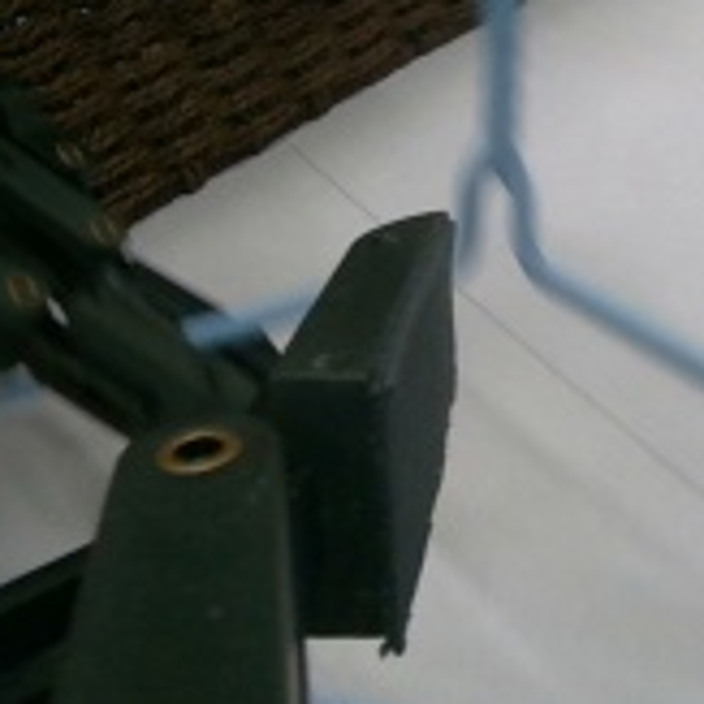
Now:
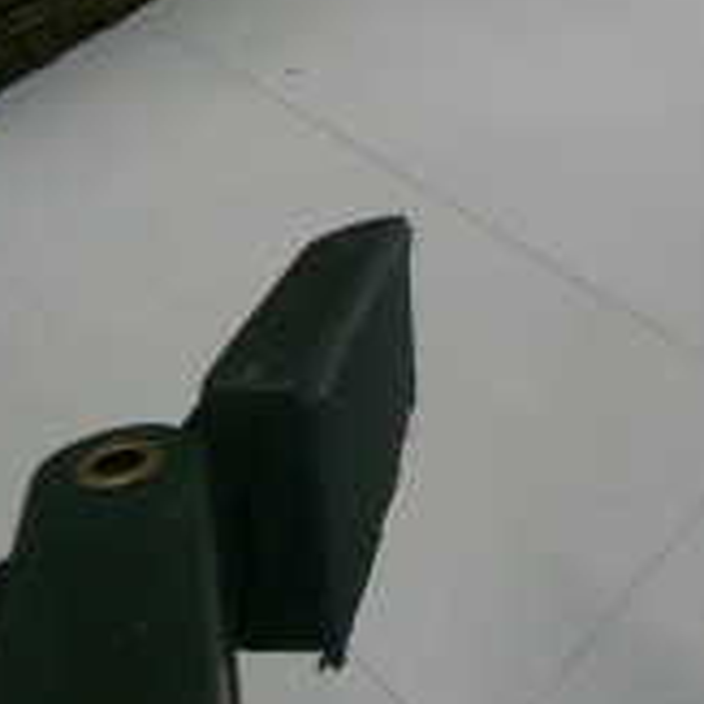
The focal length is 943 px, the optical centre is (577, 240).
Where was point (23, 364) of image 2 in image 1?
hidden
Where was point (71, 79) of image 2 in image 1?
[219, 210]
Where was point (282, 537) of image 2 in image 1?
on the gripper
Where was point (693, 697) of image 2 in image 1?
out of view
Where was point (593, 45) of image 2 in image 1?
out of view
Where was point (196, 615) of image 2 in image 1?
on the gripper
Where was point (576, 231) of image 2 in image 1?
out of view
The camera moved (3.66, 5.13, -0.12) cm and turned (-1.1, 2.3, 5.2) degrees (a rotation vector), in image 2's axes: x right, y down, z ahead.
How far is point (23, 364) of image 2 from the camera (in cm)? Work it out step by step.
Same point in image 1: hidden, so can't triangulate
Estimated depth ~ 23.7 cm
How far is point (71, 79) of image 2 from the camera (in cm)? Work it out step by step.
Same point in image 1: (219, 210)
Lens distortion: small
Corrected for the turn = (219, 210) rotated by (1.1, -2.3, -5.2) degrees = (173, 226)
Parallax in y = 226 - 79 = 147 px
Pixels from centre = 226 - 240 = -14 px
Depth = (focal length * move down - pixels from centre * move ahead) / parallax = (943 * 5.13 - (-14) * (-0.12)) / 147 = (4837.59 - 1.68) / 147 = 4835.91 / 147 = 32.9 cm
